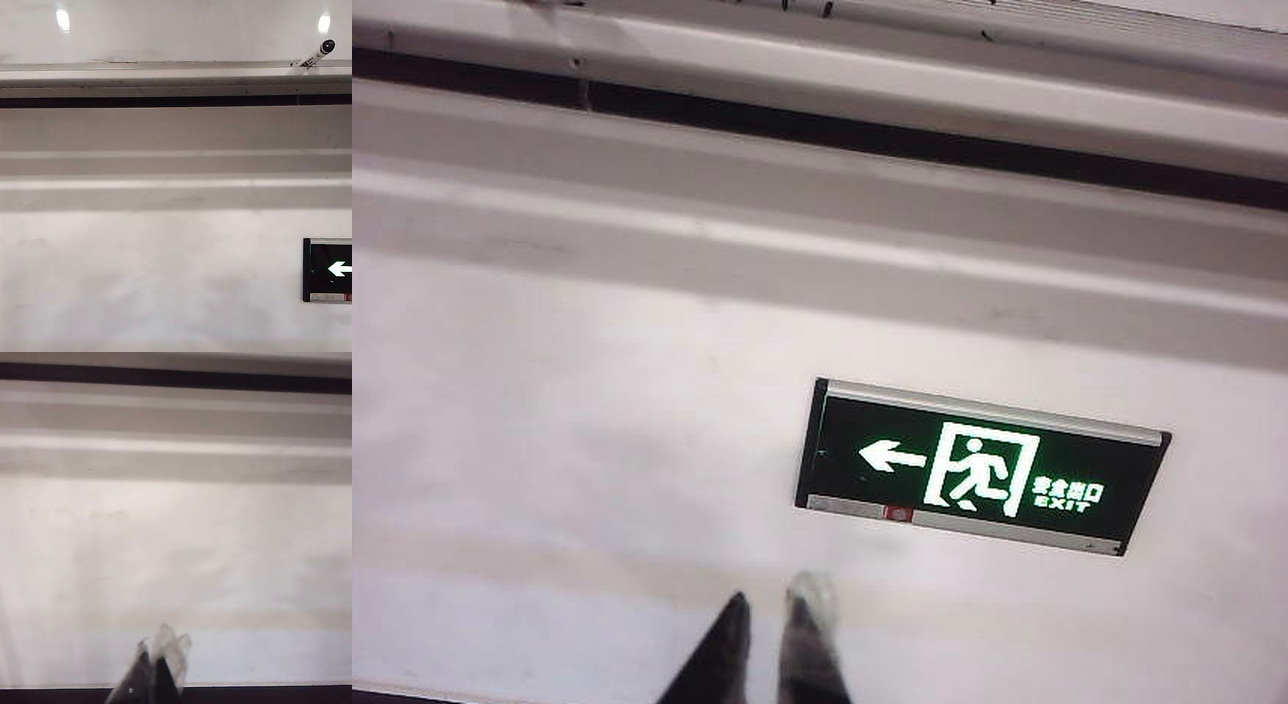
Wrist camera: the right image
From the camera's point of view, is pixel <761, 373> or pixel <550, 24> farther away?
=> Pixel <761, 373>.
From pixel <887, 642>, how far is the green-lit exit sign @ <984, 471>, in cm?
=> 28.4 centimeters.
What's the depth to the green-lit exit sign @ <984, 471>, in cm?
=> 75.8 centimeters.
